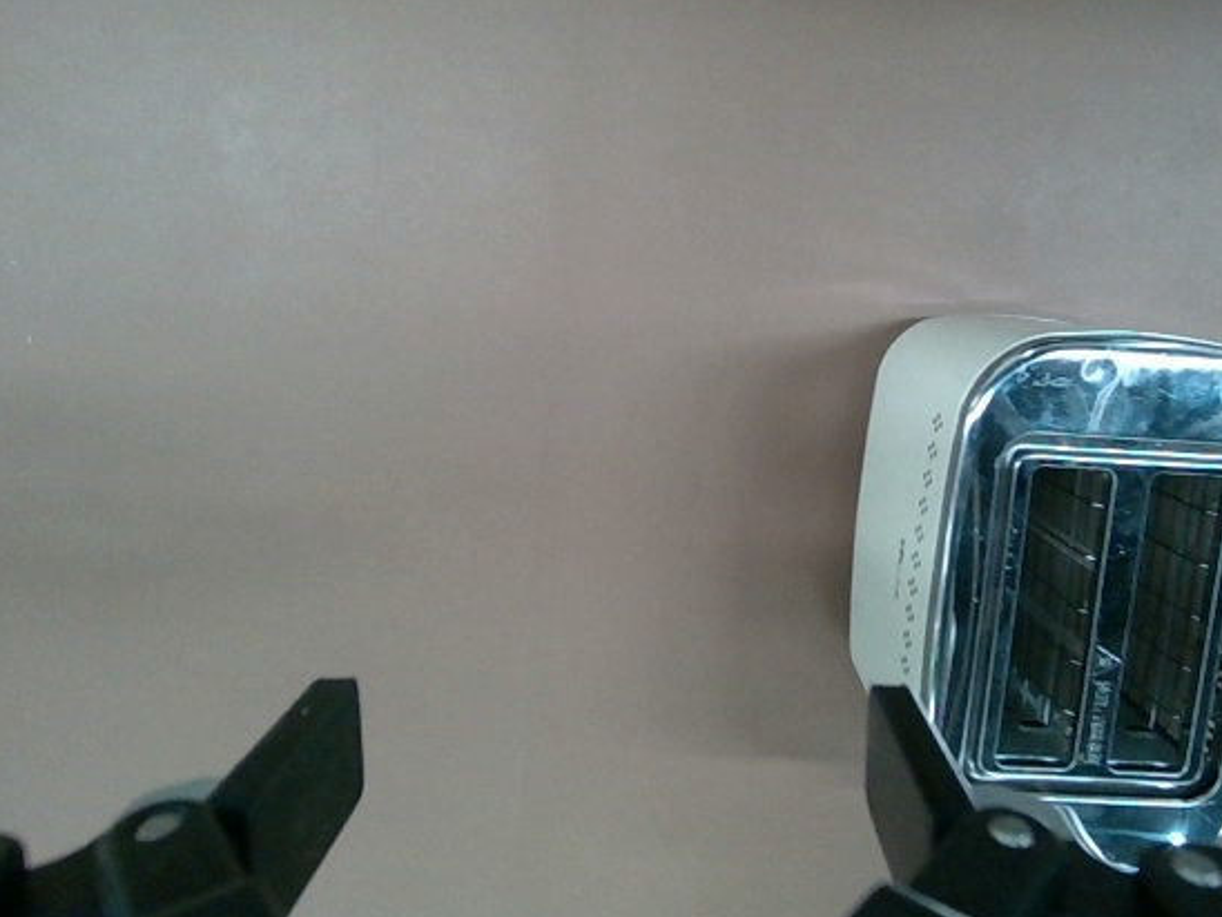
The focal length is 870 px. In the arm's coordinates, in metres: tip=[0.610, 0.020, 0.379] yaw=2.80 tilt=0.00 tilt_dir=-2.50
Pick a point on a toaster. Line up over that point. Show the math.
Toaster: pixel (1078, 496)
Going straight down, the gripper lands at: (654, 416)
Error right in the image ≈ 0.190 m
Error up in the image ≈ -0.014 m
Image right, in the arm's axes = (cos(yaw), sin(yaw)) = (cos(2.80), sin(2.80)) = (-0.942, 0.335)
Image up, in the arm's axes = (-sin(yaw), cos(yaw)) = (-0.335, -0.942)
Move = error right × image right + error up × image up = 0.190 × (-0.942, 0.335) + (-0.014) × (-0.335, -0.942) = (-0.174, 0.077) m
New position = tip + move = (0.610, 0.020) + (-0.174, 0.077) = (0.436, 0.097) m
Length of the move = √((-0.174)² + 0.077²) = 0.190 m
Lined up to begin with (within 0.02 m)? 0.190 ≥ 0.02, so no
